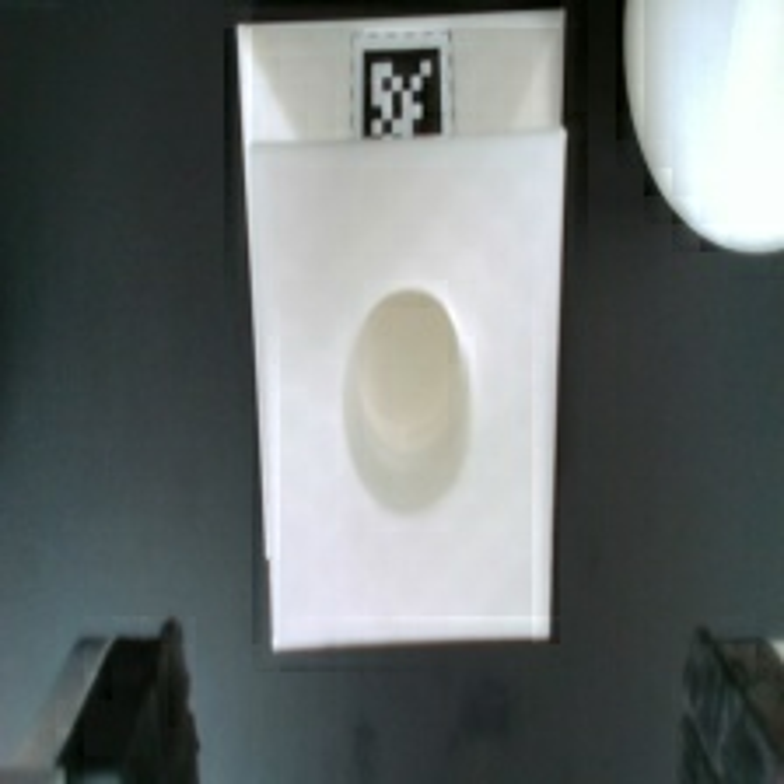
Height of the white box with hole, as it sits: 0.06 metres.
